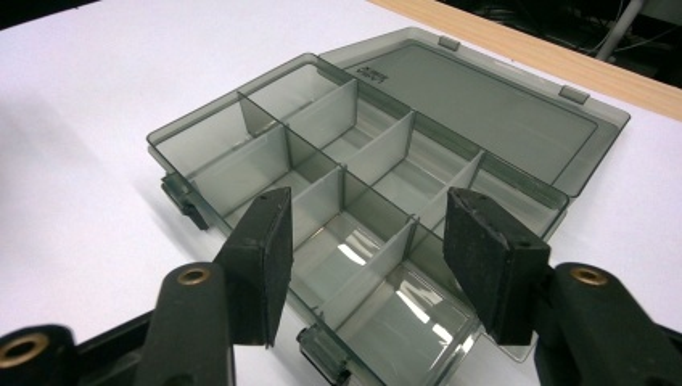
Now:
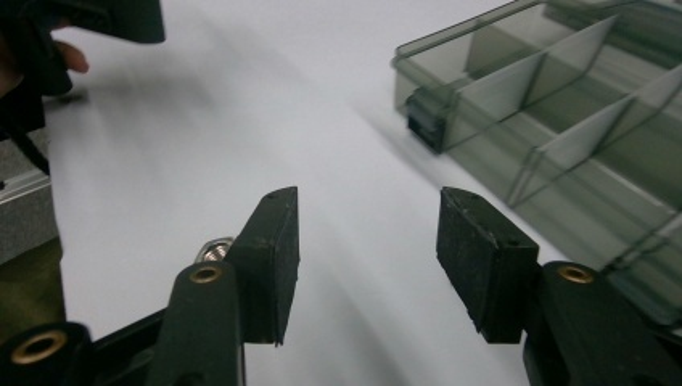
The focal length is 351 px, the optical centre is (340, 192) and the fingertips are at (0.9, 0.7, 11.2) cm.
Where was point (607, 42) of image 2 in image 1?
[359, 98]
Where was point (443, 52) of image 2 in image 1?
[205, 128]
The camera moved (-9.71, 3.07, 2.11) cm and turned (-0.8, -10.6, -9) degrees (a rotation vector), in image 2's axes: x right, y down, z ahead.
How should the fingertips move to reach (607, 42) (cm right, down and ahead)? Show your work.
In image 1: (359, 98)
Lens distortion: small
Without the rotation = (359, 98) rotated by (0.8, 10.6, 9) degrees = (441, 99)
Shift in x = 441 - 607 = -166 px
Pixels from centre = 441 - 340 = 101 px
Depth = (focal length * move right - pixels from centre * move ahead) / shift = (351 * (-9.71) - 101 * 2.11) / (-166) = (-3408.21 - 213.11) / (-166) = -3621.32 / (-166) = 21.8 cm
Right of the camera: about 16.8 cm
Down from the camera: about -9.4 cm
From the fingertips = (right, down, depth) - fingertips = (16.8, -9.4, 21.8) - (0.9, 0.7, 11.2) = (15.9, -10.1, 10.6) cm
Between the fingers? no
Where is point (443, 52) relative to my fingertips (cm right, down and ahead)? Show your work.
In image 1: (205, 128)
Lens distortion: small
Without the rotation = (205, 128) rotated by (0.8, 10.6, 9) degrees = (286, 112)
Shift in x = 286 - 443 = -157 px
Pixels from centre = 286 - 340 = -54 px
Depth = (focal length * move right - pixels from centre * move ahead) / shift = (351 * (-9.71) - (-54) * 2.11) / (-157) = (-3408.21 - (-113.94)) / (-157) = -3294.27 / (-157) = 21.0 cm
Right of the camera = (x - centre x) * depth / focal length = (443 - 340) * 21.0 / 351 = 6.2 cm
Down from the camera = (y - centre y) * depth / focal length = (52 - 192) * 21.0 / 351 = -8.4 cm
From the fingertips = (right, down, depth) - fingertips = (6.2, -8.4, 21.0) - (0.9, 0.7, 11.2) = (5.3, -9.1, 9.8) cm
Between the fingers? no
